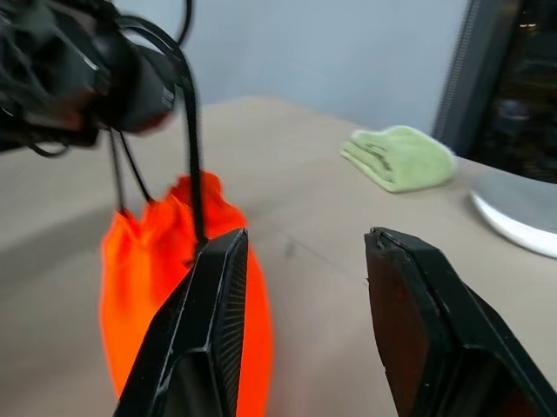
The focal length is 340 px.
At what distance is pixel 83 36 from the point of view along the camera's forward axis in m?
0.097

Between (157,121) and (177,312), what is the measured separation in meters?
0.069

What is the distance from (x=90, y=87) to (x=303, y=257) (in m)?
0.287

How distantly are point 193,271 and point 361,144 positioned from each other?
510 millimetres

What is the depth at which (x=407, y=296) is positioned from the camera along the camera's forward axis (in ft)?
0.218

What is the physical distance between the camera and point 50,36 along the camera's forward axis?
0.307 ft

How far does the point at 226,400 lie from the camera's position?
0.062 meters

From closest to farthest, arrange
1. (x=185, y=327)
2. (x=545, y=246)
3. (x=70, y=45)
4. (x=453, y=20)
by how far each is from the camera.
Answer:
(x=185, y=327) → (x=70, y=45) → (x=545, y=246) → (x=453, y=20)

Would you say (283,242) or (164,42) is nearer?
(164,42)

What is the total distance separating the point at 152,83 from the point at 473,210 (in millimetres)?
444

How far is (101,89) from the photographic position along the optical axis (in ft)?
0.314

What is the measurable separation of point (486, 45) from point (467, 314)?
803 millimetres

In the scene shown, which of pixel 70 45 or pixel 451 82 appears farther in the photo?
pixel 451 82

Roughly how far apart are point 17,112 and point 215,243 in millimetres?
114

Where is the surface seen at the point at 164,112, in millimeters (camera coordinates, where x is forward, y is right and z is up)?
(108, -35, 30)

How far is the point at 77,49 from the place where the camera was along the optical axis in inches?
3.62

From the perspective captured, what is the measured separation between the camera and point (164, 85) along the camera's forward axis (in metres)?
0.111

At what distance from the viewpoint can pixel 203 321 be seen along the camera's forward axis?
61 millimetres

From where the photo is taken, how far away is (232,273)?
0.239 ft

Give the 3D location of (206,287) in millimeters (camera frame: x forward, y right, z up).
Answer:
(67, -13, -16)

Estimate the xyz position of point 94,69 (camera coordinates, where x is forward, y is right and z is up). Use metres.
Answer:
(0.092, -0.049, 0.038)

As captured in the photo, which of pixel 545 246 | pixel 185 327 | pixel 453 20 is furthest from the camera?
pixel 453 20

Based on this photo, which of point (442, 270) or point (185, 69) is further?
point (185, 69)
